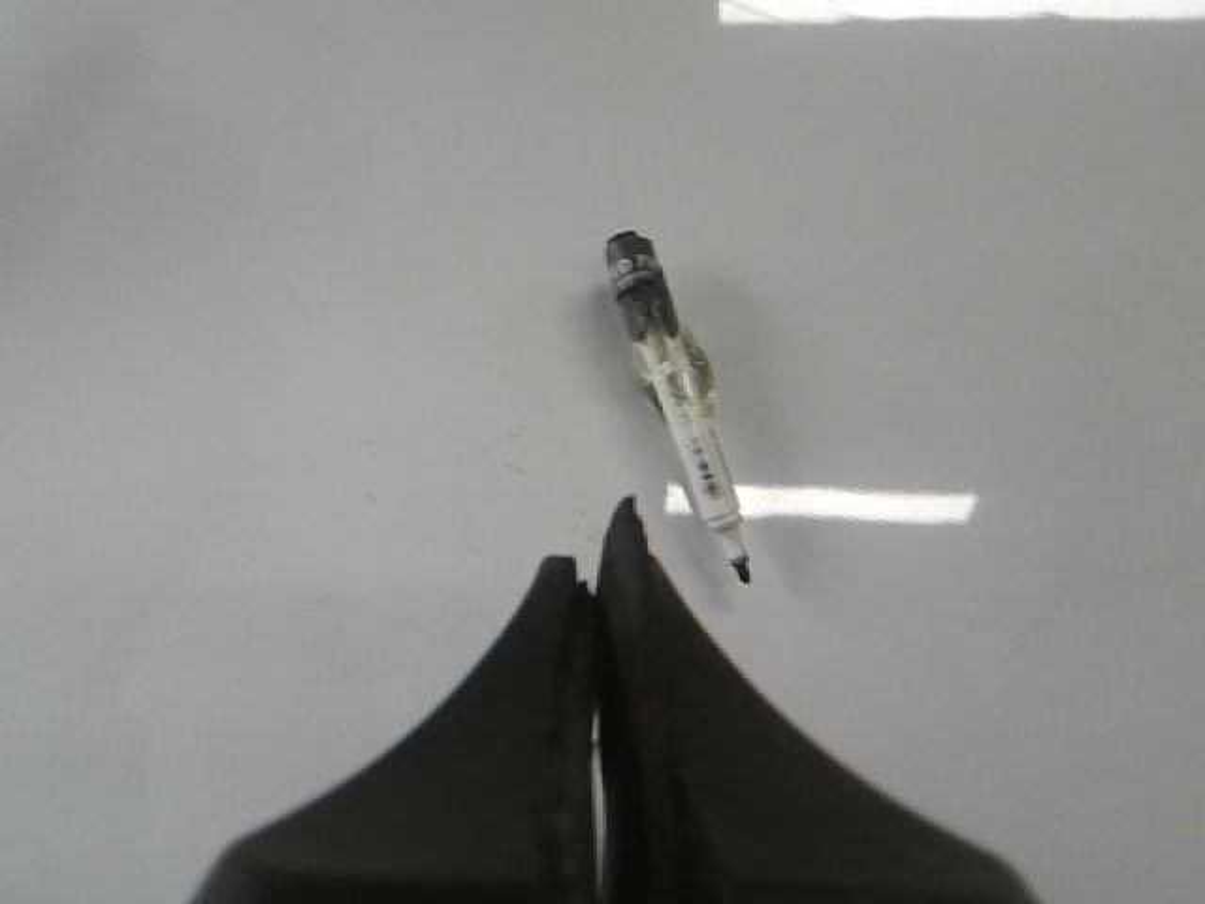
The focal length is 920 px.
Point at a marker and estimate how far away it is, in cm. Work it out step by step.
Pixel: (671, 358)
Edge pixels: (617, 234), (739, 524)
Size in the image = sqrt((739 - 617)^2 + (524 - 234)^2) = 315 px
Physical size: about 11.7 cm
Depth = focal length * physical size / size in the image = 920 * 11.7 / 315 = 34.2 cm
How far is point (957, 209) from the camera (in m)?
0.379
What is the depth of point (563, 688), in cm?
8.9
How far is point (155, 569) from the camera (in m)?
0.355
